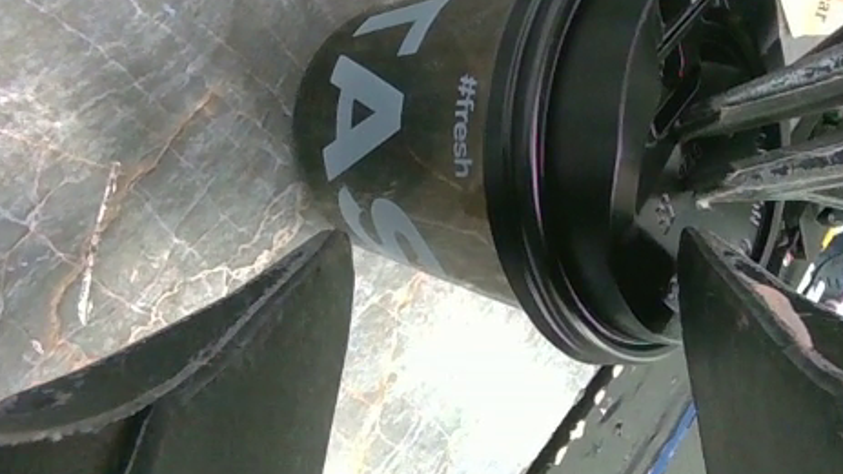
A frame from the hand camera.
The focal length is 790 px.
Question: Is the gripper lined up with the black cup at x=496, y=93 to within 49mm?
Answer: Yes

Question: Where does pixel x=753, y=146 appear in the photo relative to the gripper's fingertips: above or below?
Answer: Above

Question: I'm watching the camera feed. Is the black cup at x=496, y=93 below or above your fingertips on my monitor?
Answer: Above

